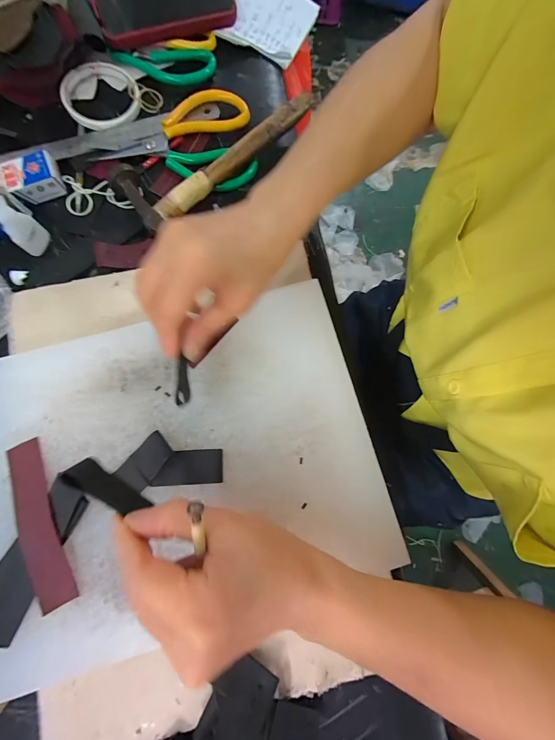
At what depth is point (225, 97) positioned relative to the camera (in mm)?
355

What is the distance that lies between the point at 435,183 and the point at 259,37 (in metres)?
0.33

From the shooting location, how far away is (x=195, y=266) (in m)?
0.17

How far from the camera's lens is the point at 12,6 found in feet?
1.00

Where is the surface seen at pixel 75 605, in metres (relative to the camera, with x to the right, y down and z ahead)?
(-0.153, 0.178, 0.222)

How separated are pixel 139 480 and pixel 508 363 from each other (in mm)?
291

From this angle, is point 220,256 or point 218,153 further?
point 218,153

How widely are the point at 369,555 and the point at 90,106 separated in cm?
58.2

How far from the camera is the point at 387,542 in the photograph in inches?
9.45

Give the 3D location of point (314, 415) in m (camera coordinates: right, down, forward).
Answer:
(0.032, 0.040, 0.256)

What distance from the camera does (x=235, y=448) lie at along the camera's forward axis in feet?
0.81

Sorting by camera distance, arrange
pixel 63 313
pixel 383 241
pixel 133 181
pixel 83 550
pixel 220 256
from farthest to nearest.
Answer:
pixel 383 241 > pixel 133 181 > pixel 63 313 > pixel 83 550 > pixel 220 256

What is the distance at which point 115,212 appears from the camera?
13.23 inches

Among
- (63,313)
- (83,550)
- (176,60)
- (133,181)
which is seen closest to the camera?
(83,550)

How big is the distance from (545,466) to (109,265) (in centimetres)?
41.7

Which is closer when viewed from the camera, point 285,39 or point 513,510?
point 513,510

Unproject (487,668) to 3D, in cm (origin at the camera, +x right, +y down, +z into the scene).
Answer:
(12.1, 17.2, 16.9)

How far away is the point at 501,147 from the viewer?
21.3 cm

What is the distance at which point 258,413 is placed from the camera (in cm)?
25.7

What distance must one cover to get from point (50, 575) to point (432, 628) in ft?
0.89

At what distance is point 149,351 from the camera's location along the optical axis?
262 mm

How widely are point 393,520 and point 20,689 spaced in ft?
1.00

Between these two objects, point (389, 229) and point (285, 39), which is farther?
point (389, 229)
